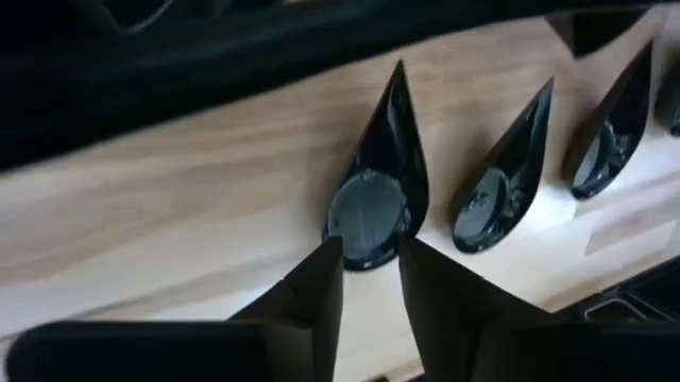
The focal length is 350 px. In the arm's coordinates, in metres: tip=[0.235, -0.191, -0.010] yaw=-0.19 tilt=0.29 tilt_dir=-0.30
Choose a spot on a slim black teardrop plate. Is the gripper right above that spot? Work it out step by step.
Slim black teardrop plate: at (380, 200)
Going straight down, the gripper lands at: (342, 211)
Error right in the image ≈ 0.017 m
Error up in the image ≈ 0.003 m
Image right, in the arm's axes = (cos(yaw), sin(yaw)) = (cos(-0.19), sin(-0.19)) = (0.982, -0.189)
Image up, in the arm's axes = (-sin(yaw), cos(yaw)) = (0.189, 0.982)
Move = error right * image right + error up * image up = 0.017 * (0.982, -0.189) + 0.003 * (0.189, 0.982) = (0.017, 0.000) m
New position = tip + move = (0.235, -0.191) + (0.017, 0.000) = (0.252, -0.191) m
Distance to move = sqrt(0.017^2 + 0.000^2) = 0.017 m
Lined up (within 0.02 m)? 0.017 < 0.02, so yes
